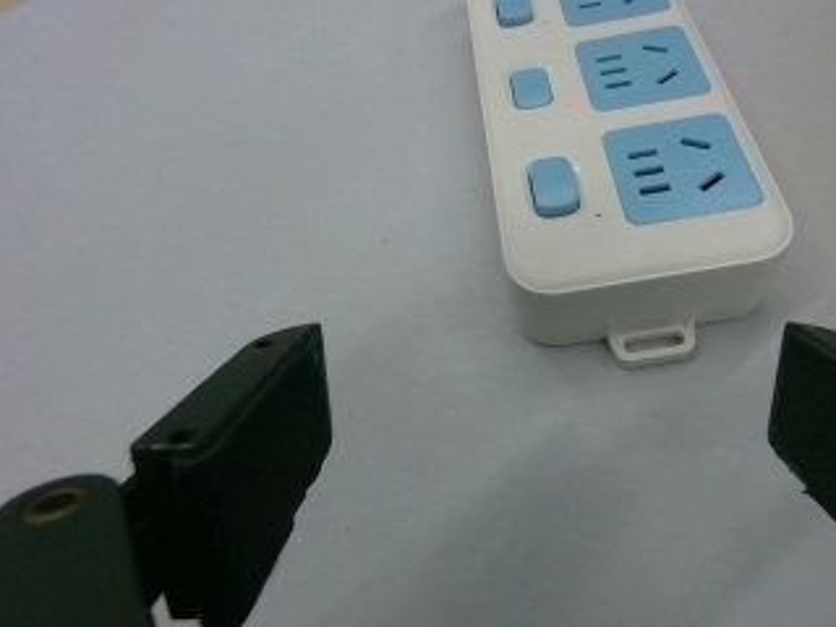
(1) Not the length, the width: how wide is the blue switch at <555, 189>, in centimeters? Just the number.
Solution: 1.1
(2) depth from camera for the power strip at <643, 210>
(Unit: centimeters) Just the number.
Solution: 14.2
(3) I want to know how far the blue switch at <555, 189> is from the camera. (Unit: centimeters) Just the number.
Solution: 14.6
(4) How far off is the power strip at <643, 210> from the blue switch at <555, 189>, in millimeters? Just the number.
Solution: 23
